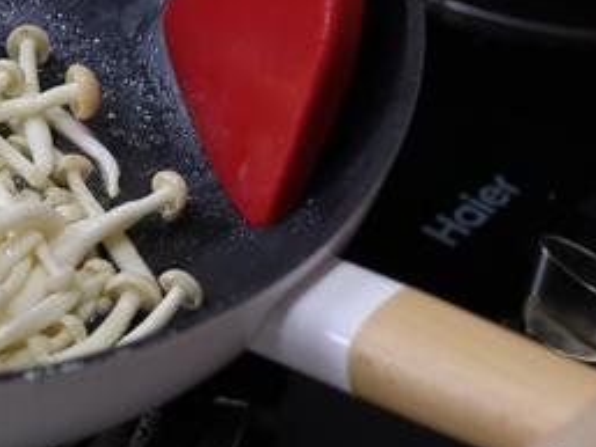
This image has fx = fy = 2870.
the wok handle @ (427, 357)_width - 0.028 m.
closer to viewer the wok handle @ (427, 357) vs the spatula blade - The wok handle.
